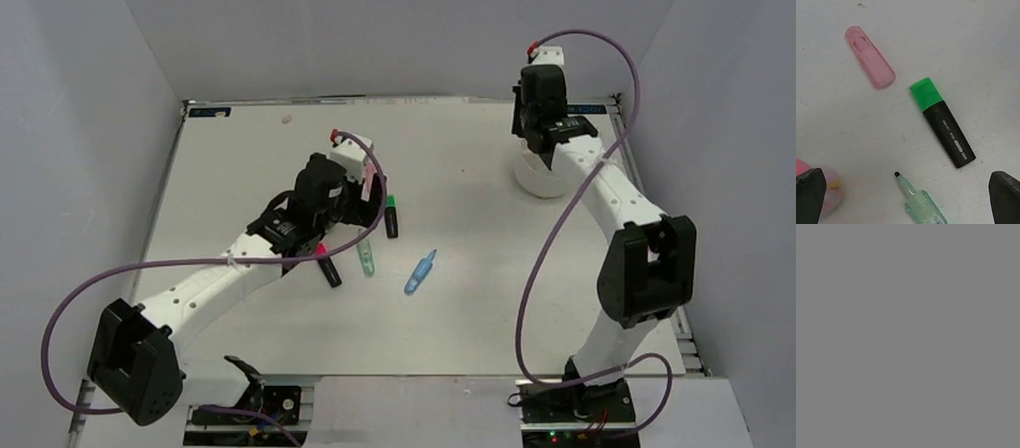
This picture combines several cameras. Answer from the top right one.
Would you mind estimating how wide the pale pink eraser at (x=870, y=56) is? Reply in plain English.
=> The pale pink eraser at (x=870, y=56) measures 2.7 cm across.
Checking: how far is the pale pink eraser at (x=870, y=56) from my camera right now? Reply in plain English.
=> In camera coordinates, the pale pink eraser at (x=870, y=56) has a depth of 34.7 cm.
